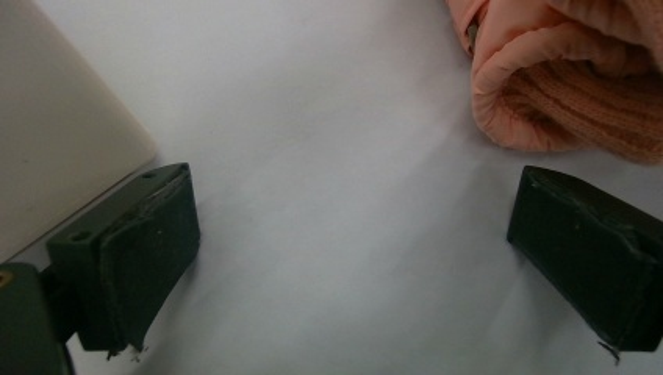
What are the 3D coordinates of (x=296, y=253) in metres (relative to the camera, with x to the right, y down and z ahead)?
(-0.009, 0.017, 0.089)

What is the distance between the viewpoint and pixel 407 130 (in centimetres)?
11.4

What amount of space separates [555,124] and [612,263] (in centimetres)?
5.9

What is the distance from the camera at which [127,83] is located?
0.107m

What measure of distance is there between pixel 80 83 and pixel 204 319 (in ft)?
0.196

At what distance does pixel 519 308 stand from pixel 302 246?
0.191 ft

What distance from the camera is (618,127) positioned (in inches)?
3.35

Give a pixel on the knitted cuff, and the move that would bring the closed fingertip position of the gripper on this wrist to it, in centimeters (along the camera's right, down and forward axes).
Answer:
[579, 110], offset (5.7, -2.3, -2.1)

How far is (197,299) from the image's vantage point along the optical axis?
8.4 centimetres

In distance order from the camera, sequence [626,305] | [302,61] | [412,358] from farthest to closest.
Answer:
[302,61]
[412,358]
[626,305]

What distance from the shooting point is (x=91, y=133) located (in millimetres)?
84

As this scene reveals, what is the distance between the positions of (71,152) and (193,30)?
0.061 meters

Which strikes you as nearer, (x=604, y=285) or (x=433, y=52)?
(x=604, y=285)

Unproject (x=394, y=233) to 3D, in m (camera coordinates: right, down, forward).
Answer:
(0.017, 0.012, 0.092)

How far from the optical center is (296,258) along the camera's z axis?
0.089m

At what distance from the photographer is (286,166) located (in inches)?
3.85

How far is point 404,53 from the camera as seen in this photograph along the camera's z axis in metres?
0.128

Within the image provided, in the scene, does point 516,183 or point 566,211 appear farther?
point 516,183
